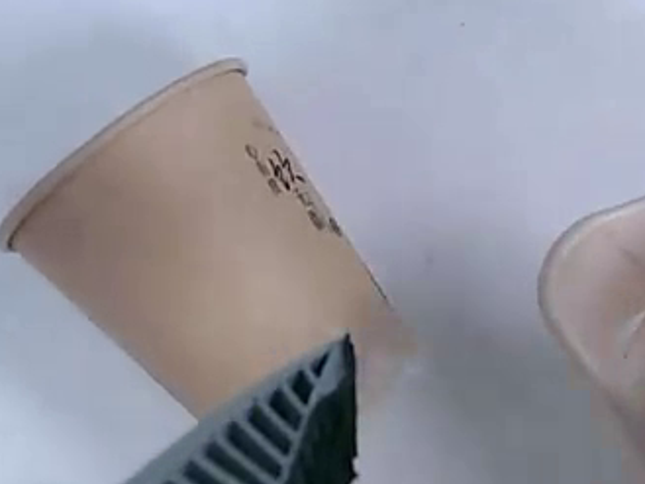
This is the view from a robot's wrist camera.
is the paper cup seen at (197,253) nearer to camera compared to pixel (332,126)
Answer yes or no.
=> yes
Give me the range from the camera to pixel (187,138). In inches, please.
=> 7.8 in
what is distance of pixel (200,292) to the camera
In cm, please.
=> 19.7 cm
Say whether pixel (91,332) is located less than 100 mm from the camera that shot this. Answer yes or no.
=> no
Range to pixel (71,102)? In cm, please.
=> 26.9 cm
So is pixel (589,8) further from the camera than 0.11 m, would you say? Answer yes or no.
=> yes
